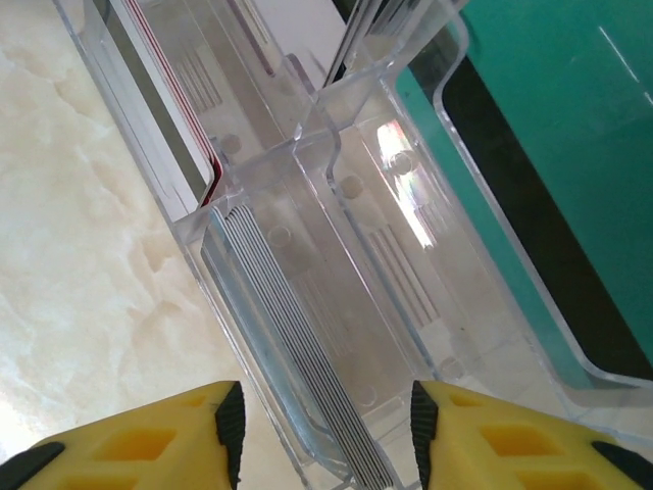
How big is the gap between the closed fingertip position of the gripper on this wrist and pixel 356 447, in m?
0.027

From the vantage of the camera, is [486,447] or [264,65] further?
[264,65]

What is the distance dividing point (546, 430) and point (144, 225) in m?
0.148

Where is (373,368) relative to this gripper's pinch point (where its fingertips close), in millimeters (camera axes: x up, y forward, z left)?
(-12, 68, -18)

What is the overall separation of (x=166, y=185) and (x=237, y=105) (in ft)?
0.146

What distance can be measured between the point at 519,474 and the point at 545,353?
0.132 meters

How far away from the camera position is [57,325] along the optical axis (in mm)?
151

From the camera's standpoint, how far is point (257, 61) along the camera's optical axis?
172 mm

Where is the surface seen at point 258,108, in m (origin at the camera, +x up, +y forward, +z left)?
(0.059, 0.169, 0.029)

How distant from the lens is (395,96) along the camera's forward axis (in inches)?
6.93

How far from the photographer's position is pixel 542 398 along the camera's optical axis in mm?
167

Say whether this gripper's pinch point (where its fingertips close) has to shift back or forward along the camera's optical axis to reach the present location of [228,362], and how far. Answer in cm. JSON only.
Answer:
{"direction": "forward", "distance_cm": 6.2}

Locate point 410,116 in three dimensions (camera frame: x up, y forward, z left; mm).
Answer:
(58, 175, -37)

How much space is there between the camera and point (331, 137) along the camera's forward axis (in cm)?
17.1

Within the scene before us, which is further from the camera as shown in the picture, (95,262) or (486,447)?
(95,262)

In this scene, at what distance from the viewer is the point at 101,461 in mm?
59

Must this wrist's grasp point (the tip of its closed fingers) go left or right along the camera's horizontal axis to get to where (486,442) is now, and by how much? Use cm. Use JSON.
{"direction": "right", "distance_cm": 2.5}

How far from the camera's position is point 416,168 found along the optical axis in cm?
17.3

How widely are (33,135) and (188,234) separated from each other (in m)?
0.073

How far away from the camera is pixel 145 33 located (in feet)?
0.374

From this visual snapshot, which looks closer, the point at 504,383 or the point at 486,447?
the point at 486,447

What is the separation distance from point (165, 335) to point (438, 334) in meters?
0.109

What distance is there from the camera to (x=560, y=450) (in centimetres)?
6.2

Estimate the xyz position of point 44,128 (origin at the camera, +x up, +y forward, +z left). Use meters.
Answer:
(0.049, 0.159, 0.113)

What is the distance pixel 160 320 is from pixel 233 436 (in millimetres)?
81
